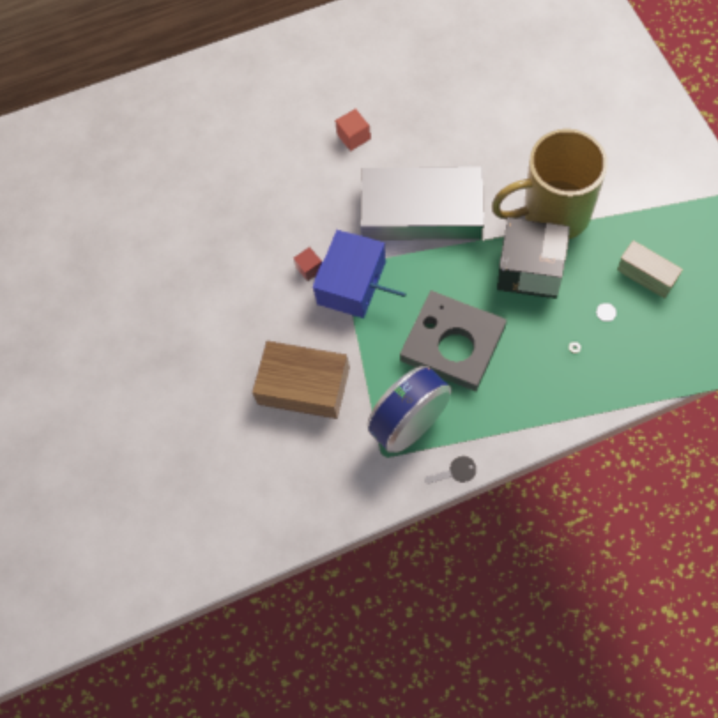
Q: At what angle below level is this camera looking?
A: roughly 67°
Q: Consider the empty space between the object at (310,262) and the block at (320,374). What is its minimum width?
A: roughly 3.4 in
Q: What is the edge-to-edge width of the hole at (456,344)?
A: roughly 1.5 in
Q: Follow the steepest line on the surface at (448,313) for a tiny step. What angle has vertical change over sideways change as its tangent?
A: roughly 1°
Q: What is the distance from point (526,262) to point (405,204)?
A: roughly 5.8 in
